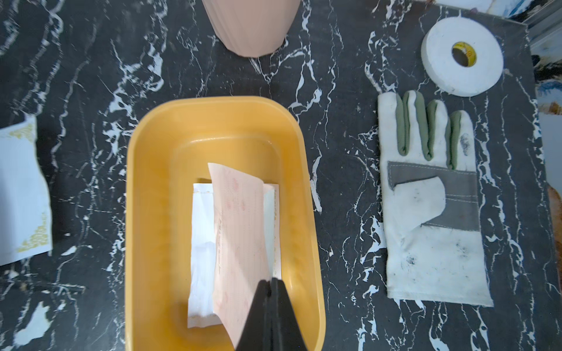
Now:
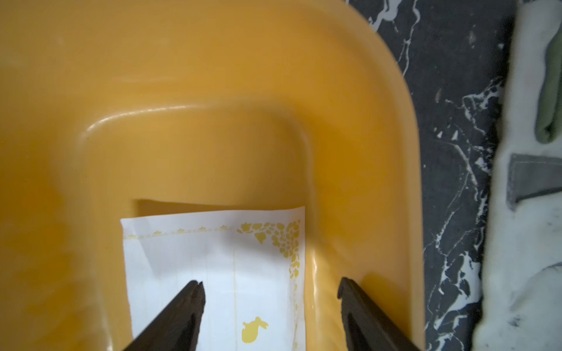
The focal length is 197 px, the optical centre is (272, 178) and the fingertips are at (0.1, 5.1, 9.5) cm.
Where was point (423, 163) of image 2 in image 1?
[340, 165]
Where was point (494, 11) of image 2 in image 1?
[368, 97]
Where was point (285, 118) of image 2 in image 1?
[268, 143]
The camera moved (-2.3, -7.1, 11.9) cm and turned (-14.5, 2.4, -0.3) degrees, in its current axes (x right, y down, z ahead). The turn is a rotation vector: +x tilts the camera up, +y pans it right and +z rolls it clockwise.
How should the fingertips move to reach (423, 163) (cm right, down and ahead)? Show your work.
In image 1: (340, 165)
Lens distortion: small
With the camera's turn undone = (340, 165) rotated by (14.5, -2.4, 0.3) degrees = (334, 114)
Disparity in x = 334 - 423 = -89 px
Pixels from centre = 334 - 272 = 62 px
Depth = (focal length * move right - pixels from centre * move ahead) / disparity = (197 * (-2.3) - 62 * 11.9) / (-89) = (-453.1 - 737.8) / (-89) = -1190.9 / (-89) = 13.4 cm
Right of the camera = (x - centre x) * depth / focal length = (423 - 272) * 13.4 / 197 = 10.3 cm
Down from the camera = (y - centre y) * depth / focal length = (163 - 178) * 13.4 / 197 = -1.0 cm
From the fingertips = (right, down, depth) - fingertips = (10.3, -1.0, 13.4) - (0.1, 5.1, 9.5) = (10.2, -6.1, 3.9) cm
Between the fingers? no
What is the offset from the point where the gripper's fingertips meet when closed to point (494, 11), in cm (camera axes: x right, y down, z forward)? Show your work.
In image 1: (368, 97)
Lens distortion: small
With the camera's turn undone = (368, 97) rotated by (14.5, -2.4, 0.3) degrees = (372, 34)
Disparity in x = 372 - 494 = -122 px
Pixels from centre = 372 - 272 = 100 px
Depth = (focal length * move right - pixels from centre * move ahead) / disparity = (197 * (-2.3) - 100 * 11.9) / (-122) = (-453.1 - 1190) / (-122) = -1643.1 / (-122) = 13.5 cm
Right of the camera: about 15.3 cm
Down from the camera: about -10.7 cm
From the fingertips = (right, down, depth) - fingertips = (15.3, -10.7, 13.5) - (0.1, 5.1, 9.5) = (15.2, -15.8, 4.0) cm
Between the fingers? no
